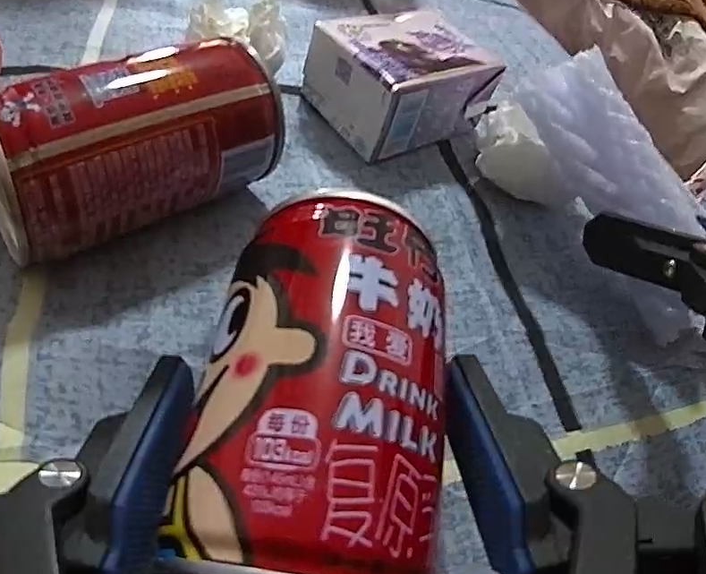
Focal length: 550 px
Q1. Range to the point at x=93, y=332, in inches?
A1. 5.2

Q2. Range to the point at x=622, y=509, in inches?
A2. 2.8

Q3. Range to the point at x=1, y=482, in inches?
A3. 4.0

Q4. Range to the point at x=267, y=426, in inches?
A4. 3.4

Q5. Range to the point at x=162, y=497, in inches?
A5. 3.3

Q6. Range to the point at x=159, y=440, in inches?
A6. 3.5

